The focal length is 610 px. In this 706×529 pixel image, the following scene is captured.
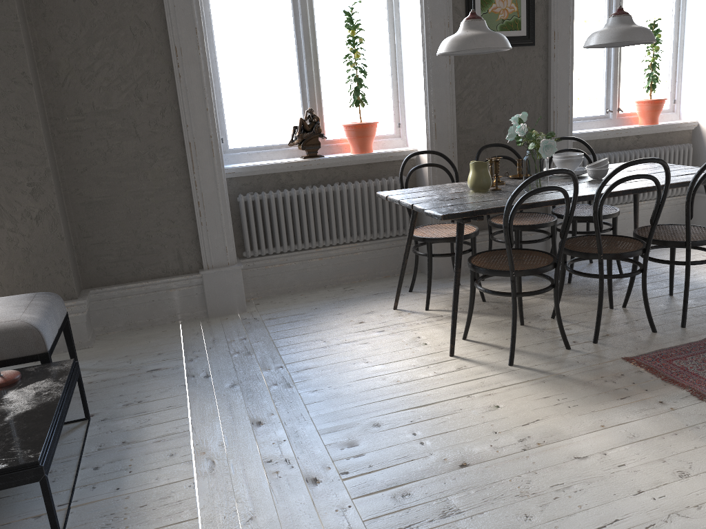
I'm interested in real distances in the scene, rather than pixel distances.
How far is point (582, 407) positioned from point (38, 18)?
332 cm

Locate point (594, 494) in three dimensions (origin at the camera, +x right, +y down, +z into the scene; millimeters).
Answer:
(684, 731, 1941)

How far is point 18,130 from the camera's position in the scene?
315 cm

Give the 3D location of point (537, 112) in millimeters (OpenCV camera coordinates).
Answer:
(1126, -1083, 4349)

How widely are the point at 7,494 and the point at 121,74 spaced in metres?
2.28

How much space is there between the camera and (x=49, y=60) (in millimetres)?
3298

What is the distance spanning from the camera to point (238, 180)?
3980mm

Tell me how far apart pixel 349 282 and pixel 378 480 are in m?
2.37

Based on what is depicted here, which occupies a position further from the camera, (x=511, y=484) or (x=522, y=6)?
(x=522, y=6)

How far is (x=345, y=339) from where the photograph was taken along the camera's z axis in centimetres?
335

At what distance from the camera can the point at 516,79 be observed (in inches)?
167

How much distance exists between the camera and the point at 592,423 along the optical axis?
2341mm

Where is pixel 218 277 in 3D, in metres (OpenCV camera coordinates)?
(-1.00, 0.08, 3.81)

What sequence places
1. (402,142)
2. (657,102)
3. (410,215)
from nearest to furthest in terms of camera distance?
(410,215) → (402,142) → (657,102)

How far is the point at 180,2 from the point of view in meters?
3.42

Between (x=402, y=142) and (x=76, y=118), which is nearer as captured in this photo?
(x=76, y=118)

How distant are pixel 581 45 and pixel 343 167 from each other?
6120mm

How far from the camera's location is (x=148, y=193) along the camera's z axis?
3.62m

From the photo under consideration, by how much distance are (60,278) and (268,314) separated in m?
1.19

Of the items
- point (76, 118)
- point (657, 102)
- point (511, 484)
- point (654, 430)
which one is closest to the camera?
point (511, 484)

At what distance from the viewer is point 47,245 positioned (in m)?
3.32

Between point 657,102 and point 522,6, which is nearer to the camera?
point 522,6

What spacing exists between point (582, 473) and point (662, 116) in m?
4.06
